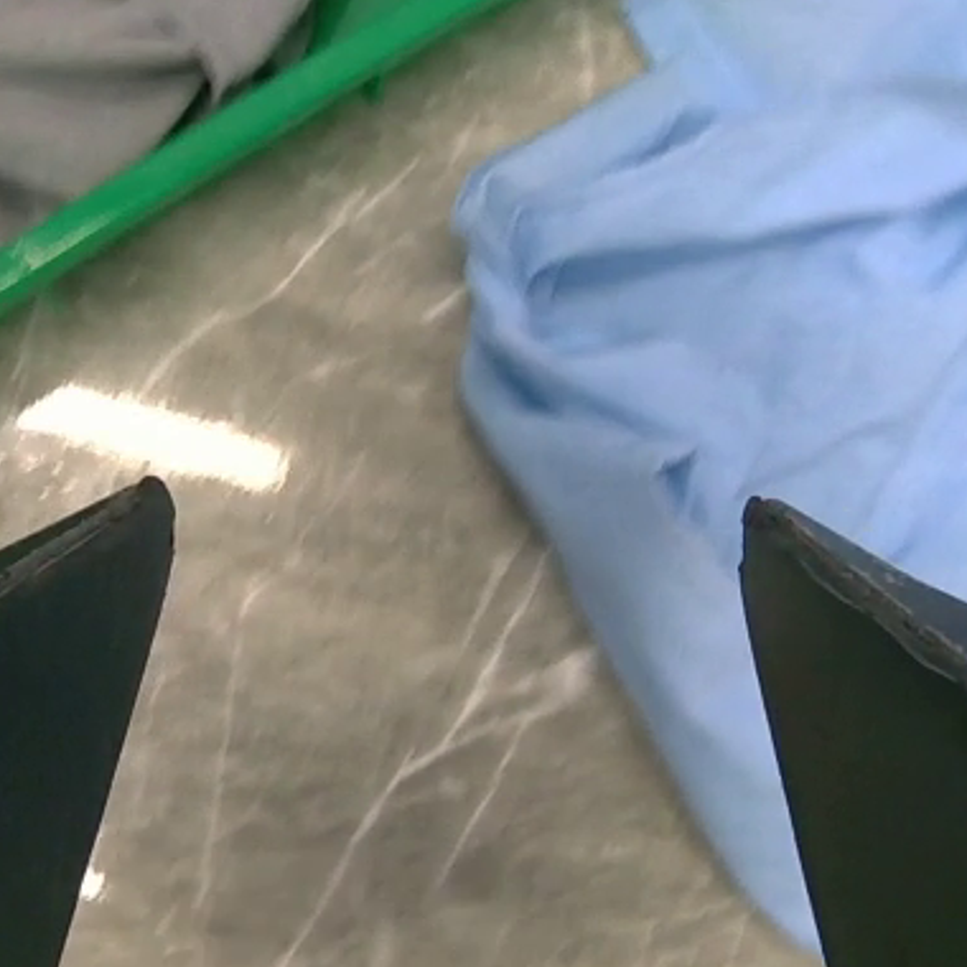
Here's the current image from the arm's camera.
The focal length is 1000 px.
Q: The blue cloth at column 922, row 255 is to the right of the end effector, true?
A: yes
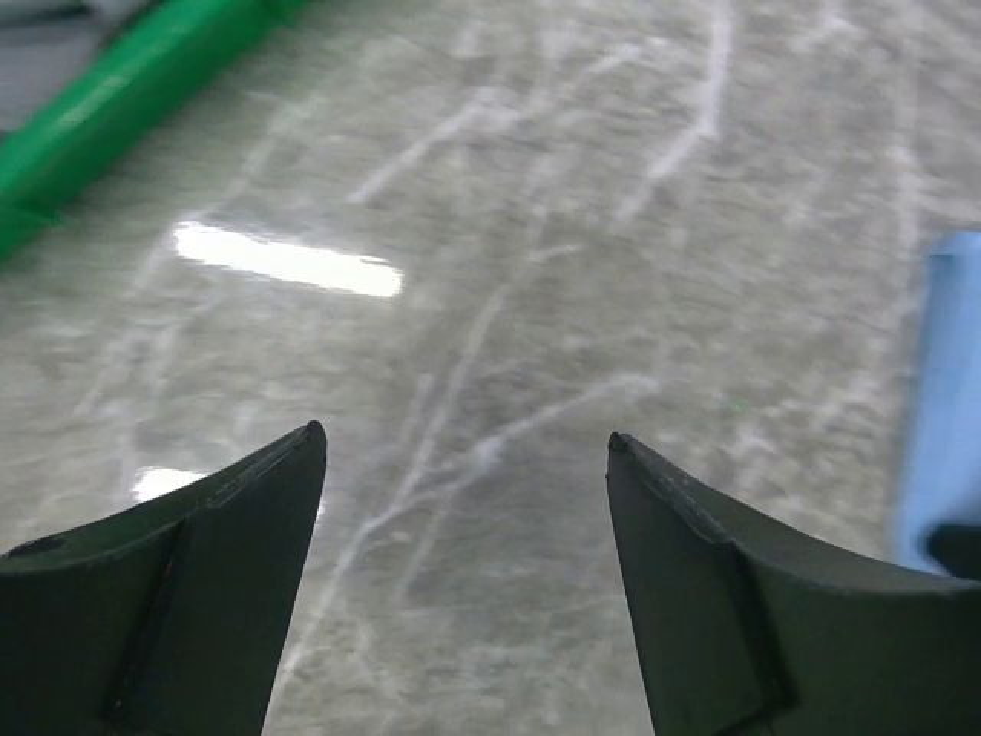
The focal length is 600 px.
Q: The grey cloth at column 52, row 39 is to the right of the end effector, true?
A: no
